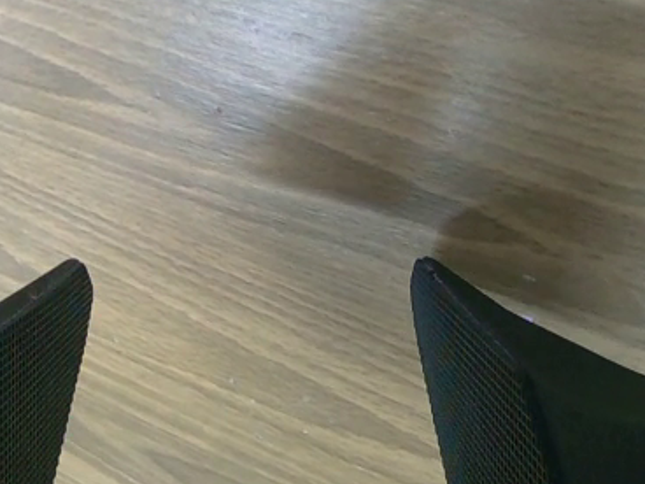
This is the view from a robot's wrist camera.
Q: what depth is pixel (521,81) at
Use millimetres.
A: 127mm
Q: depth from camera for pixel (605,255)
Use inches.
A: 5.5in
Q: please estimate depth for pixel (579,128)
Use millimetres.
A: 127mm
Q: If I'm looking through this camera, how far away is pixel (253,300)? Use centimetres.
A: 19.0cm
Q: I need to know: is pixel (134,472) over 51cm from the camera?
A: No
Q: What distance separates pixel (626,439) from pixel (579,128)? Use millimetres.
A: 78mm
